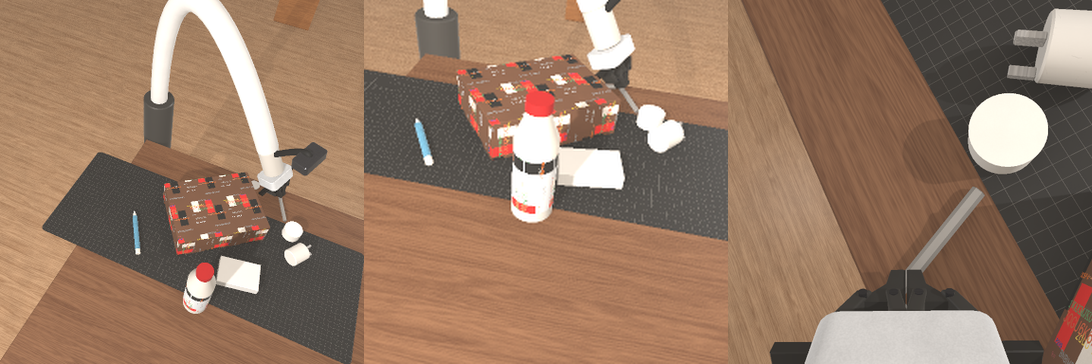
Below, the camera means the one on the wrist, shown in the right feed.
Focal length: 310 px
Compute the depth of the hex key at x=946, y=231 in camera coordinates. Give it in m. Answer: 0.182
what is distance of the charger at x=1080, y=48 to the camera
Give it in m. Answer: 0.155
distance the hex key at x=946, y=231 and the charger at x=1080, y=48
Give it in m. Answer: 0.117
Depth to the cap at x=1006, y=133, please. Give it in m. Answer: 0.168
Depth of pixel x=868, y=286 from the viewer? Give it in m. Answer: 0.192
